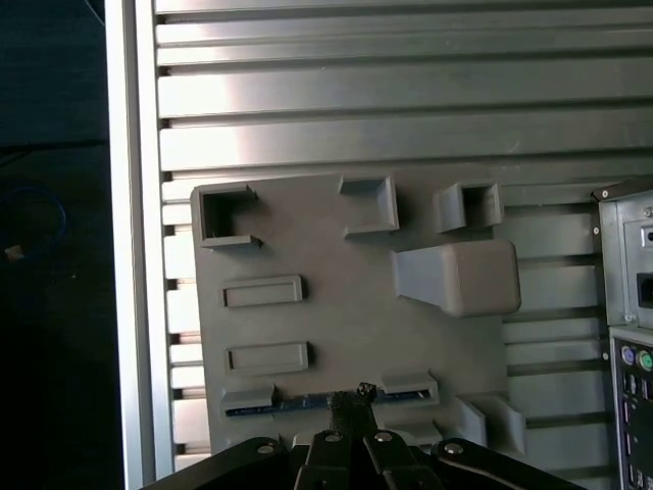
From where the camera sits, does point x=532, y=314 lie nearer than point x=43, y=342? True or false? true
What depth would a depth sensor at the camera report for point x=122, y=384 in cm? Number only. 29.1
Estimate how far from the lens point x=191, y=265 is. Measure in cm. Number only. 29.5
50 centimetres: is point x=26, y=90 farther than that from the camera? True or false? true
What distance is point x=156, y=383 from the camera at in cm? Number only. 29.2
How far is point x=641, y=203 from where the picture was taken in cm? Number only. 27.4
